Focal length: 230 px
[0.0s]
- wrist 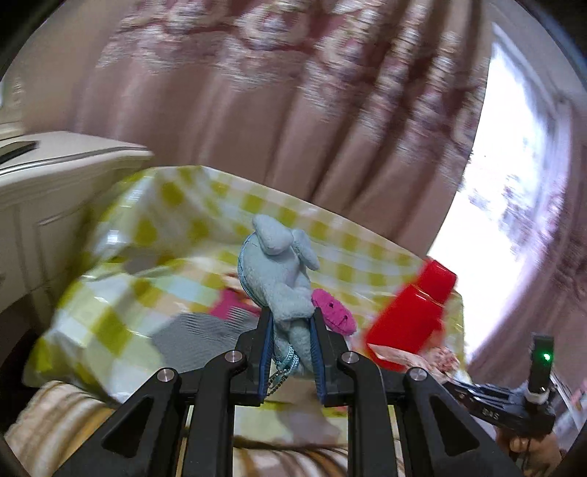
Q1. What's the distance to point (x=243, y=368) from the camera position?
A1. About 7.2 centimetres

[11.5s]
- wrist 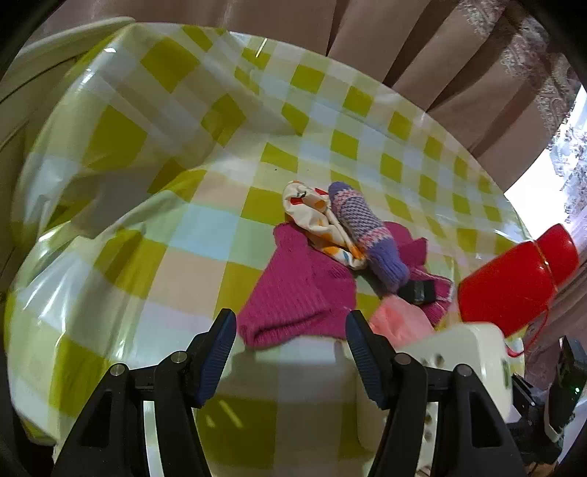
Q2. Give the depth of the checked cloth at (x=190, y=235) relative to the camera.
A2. About 19.4 centimetres

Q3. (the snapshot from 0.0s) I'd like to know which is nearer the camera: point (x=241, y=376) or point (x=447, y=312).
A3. Point (x=241, y=376)

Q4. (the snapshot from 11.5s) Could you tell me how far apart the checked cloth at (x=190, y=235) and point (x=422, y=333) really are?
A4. About 24.5 centimetres

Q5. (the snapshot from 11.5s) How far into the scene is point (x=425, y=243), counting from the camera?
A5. About 23.0 centimetres

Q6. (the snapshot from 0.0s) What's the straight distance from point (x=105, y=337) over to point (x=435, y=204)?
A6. About 93.0 centimetres

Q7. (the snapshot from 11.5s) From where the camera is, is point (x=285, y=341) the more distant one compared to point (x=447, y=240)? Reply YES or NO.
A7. NO

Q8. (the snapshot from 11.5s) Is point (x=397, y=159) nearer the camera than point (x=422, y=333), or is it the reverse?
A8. Point (x=422, y=333)

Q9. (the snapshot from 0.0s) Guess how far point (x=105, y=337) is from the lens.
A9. About 19.9 centimetres

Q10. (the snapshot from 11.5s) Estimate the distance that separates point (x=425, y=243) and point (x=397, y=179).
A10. About 24.0 centimetres

